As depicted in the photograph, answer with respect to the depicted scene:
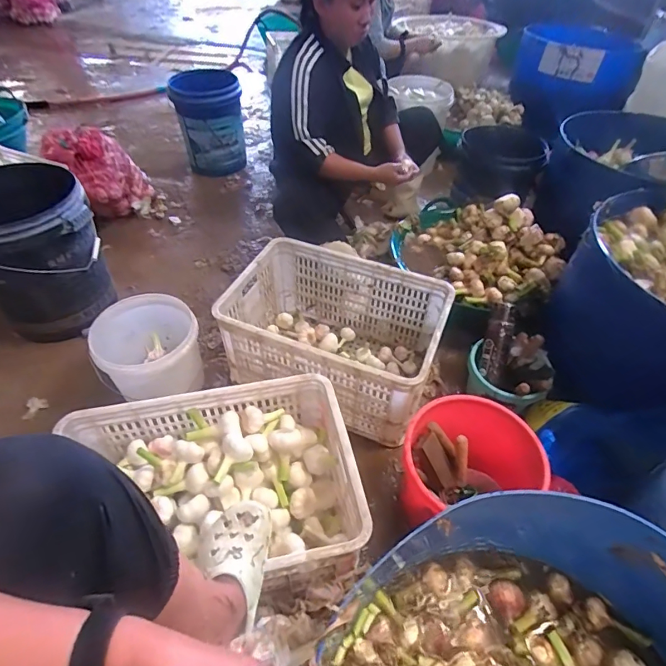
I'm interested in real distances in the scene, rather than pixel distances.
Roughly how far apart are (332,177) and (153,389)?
2.851 ft

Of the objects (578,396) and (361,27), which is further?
(361,27)

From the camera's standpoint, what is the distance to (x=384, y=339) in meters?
1.371

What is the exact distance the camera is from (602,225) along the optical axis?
1.165 m

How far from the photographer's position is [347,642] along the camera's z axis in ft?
2.225

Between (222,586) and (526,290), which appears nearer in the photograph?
(222,586)

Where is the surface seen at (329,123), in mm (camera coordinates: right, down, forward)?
(-11, -657, 1383)

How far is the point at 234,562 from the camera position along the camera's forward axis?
626 mm

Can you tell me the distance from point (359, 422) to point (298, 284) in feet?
1.565

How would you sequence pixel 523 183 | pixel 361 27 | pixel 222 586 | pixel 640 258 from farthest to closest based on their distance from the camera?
pixel 523 183 → pixel 361 27 → pixel 640 258 → pixel 222 586

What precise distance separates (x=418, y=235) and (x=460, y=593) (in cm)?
113.6

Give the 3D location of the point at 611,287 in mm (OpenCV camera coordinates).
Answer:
(651, -106, 1029)

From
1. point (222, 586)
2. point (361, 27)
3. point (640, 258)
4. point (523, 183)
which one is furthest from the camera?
point (523, 183)

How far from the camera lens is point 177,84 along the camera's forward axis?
6.411ft

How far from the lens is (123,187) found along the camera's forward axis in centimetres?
173.0

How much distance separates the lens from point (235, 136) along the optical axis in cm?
199.6

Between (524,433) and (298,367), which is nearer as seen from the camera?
(524,433)

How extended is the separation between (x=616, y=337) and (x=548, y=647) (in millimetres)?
681

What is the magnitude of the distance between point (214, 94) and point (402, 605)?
1.883 meters

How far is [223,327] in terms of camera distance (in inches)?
41.44

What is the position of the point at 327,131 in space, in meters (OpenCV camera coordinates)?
(-0.017, -0.640, 1.397)

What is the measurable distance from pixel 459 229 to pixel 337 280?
22.72 inches

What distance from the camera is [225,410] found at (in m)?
0.939
